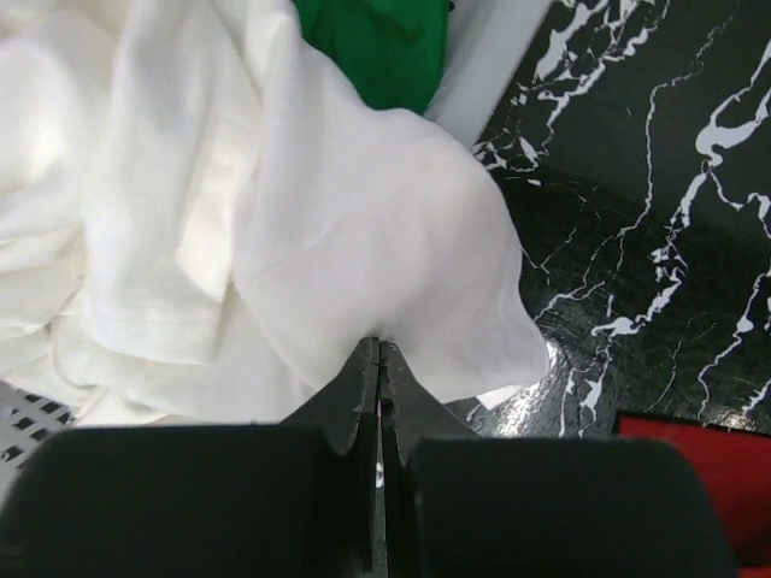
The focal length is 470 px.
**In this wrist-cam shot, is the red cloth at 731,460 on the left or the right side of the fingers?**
Right.

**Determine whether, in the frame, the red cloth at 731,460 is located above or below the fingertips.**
Below.

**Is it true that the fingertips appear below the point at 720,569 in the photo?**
No.

